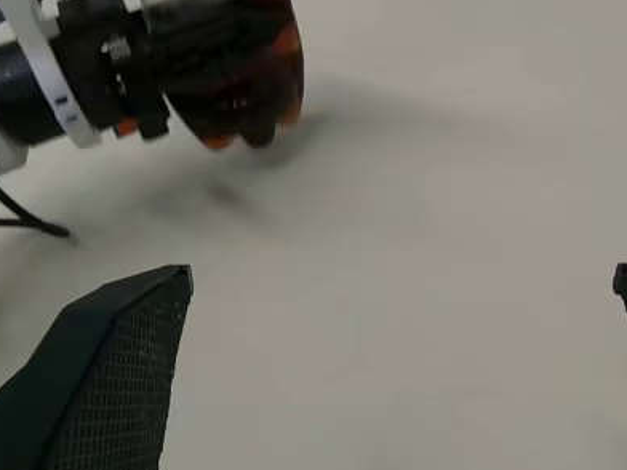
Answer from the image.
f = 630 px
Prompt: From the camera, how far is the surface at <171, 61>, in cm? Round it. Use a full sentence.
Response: Measured from the camera, the surface at <171, 61> is 29 centimeters away.

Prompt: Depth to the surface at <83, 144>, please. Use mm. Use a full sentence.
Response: Relative to the camera, the surface at <83, 144> sits at a depth of 310 millimeters.

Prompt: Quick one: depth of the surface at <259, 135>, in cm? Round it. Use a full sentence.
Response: The camera is separated from the surface at <259, 135> by 34 centimeters.

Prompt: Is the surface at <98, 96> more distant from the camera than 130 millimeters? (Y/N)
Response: Y

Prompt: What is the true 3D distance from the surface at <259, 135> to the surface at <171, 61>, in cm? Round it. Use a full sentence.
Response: The segment joining the surface at <259, 135> and the surface at <171, 61> has a length of 7 centimeters.

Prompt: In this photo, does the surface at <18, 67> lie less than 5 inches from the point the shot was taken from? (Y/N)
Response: N

